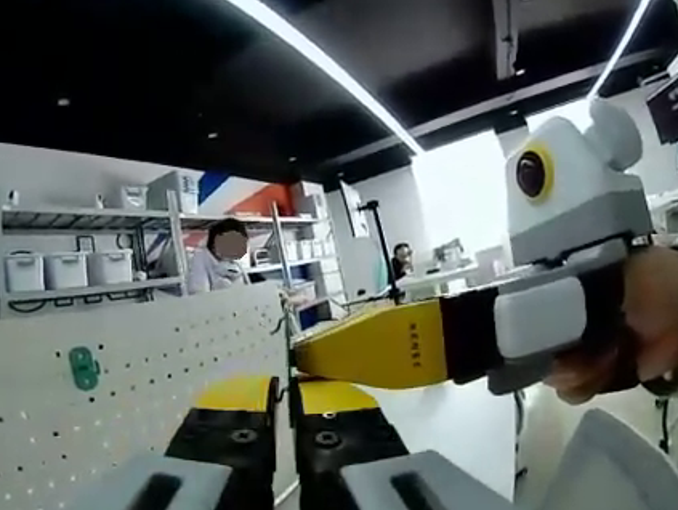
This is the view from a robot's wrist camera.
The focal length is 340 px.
[request] Camera-to-pixel (383, 295) range, in meters?
[reply] About 2.30 m
[request] Guess how far pixel (93, 411) is from the lens. Report lengths in meters.
[reply] About 0.24 m
[request] Tell me how much more distant pixel (79, 265) is than pixel (64, 395). Report lengths in meters.
[reply] About 1.56 m
[request] What is the depth value of pixel (464, 124), in meters?
[reply] About 5.13 m
[request] I'd like to know the distance between pixel (467, 214) and pixel (464, 124). Report lengths in meters.
[reply] About 1.49 m
[request] Note to self: check how much farther pixel (467, 214) is from the camera than pixel (534, 24). Report lengths in meters.
[reply] About 2.58 m
[request] What is the distance between pixel (534, 24) and pixel (93, 411), measured point to point, in meters?
[reply] About 4.61 m
